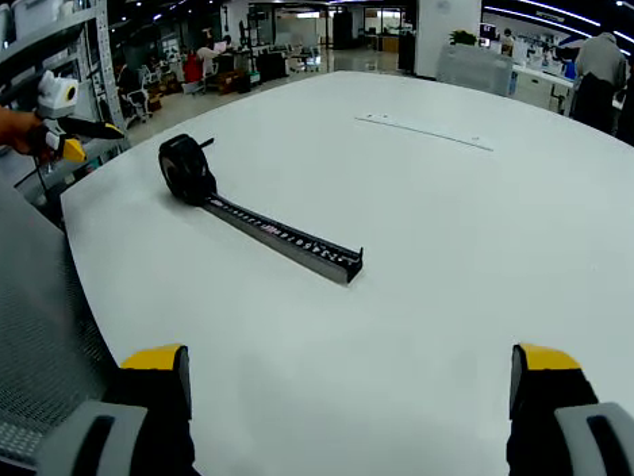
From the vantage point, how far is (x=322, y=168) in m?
0.403

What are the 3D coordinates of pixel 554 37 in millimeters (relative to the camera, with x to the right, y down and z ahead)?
(4807, -4099, 3201)

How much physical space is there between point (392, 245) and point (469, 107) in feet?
2.007

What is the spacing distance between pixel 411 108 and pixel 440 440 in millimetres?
671

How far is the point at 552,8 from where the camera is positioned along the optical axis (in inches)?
109.04

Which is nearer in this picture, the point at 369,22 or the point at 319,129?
the point at 319,129

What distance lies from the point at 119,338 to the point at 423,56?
5.854m

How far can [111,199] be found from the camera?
1.309 feet

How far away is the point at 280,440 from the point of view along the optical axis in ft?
0.488

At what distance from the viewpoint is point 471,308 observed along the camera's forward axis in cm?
20.6

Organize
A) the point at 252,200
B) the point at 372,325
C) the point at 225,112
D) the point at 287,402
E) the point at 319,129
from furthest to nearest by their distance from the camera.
the point at 225,112
the point at 319,129
the point at 252,200
the point at 372,325
the point at 287,402

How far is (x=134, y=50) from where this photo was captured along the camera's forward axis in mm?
3991

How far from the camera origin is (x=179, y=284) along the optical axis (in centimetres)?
25.5

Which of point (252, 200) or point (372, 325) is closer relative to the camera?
point (372, 325)

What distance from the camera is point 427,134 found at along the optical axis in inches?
19.15

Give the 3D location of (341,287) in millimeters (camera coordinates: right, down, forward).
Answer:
(20, 42, 240)

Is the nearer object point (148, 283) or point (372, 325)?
point (372, 325)

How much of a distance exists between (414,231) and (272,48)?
18.716 feet

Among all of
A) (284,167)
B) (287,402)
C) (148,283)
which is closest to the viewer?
(287,402)

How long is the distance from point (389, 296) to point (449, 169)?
250 mm

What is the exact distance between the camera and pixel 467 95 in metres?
0.757

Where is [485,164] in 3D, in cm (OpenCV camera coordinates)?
(26.8, -11.5, 38.8)

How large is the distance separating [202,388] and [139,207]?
0.995 feet
